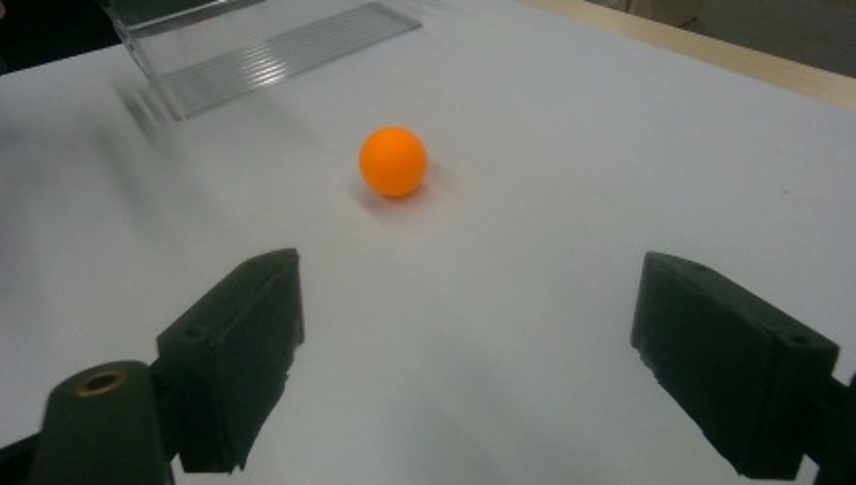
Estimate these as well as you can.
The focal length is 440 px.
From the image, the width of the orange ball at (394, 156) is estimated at 3.8 cm.
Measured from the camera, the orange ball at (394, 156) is 24.5 cm away.
